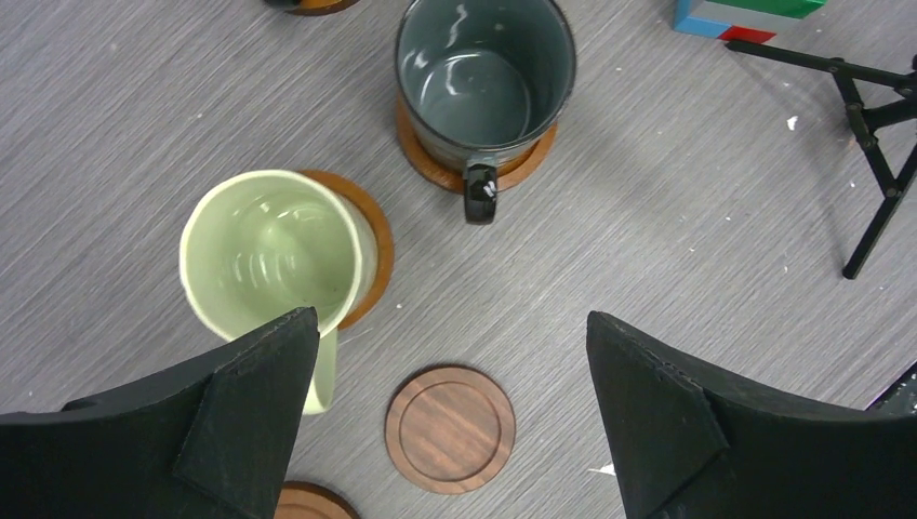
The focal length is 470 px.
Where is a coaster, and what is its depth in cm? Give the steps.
Pixel: (450, 421)
Edges: (385, 430), (515, 430)
Span in the image = 515 - 385 = 130 px
Actual span ~ 8.9 cm
Depth = focal length * actual span / span in the image = 470 * 8.9 / 130 = 32.2 cm
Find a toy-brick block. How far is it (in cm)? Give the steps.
Pixel: (756, 37)
Edges: (724, 32), (772, 37)
Span in the image = sqrt((772 - 724)**2 + (37 - 32)**2) = 48 px
Actual span ~ 3.2 cm
Depth = focal length * actual span / span in the image = 470 * 3.2 / 48 = 31.3 cm
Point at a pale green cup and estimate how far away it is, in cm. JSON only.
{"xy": [278, 238], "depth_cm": 30.5}
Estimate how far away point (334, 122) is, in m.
0.32
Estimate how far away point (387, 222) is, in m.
0.32
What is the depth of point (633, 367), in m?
0.11
